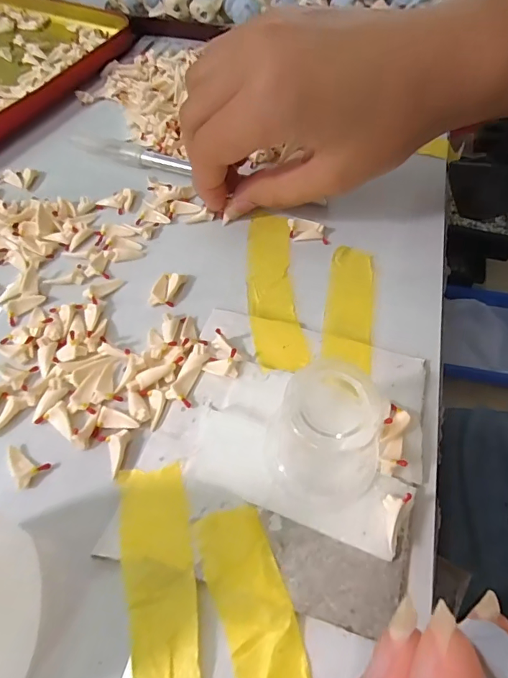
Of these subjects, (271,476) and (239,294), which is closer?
(271,476)

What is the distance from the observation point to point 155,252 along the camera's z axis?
21.2 cm

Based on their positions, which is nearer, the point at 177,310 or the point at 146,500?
the point at 146,500

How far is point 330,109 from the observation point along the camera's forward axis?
151mm

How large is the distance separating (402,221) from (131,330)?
5.55 inches

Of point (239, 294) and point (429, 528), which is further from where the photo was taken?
point (239, 294)

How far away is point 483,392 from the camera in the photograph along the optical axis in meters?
1.00

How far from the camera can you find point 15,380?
0.575ft

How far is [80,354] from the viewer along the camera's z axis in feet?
0.59

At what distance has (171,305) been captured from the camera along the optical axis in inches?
7.62

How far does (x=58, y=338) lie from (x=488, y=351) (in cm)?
102.2

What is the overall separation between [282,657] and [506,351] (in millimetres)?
1038

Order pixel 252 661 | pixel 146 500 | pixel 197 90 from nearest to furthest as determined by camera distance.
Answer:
pixel 252 661, pixel 146 500, pixel 197 90

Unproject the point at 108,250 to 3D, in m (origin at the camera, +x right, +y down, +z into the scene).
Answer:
(-0.066, -0.041, 0.206)

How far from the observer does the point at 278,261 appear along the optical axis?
205mm

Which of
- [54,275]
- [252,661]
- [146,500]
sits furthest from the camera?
[54,275]

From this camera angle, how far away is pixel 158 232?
0.22 meters

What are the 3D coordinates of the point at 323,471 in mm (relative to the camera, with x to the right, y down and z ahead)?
(23, 43, 150)

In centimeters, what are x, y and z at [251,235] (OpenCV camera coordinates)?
(-0.1, -5.1, 21.4)

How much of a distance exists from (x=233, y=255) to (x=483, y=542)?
0.863ft

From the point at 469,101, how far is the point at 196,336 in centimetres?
14.2

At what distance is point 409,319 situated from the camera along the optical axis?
187 millimetres

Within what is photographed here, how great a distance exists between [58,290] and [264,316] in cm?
9.1
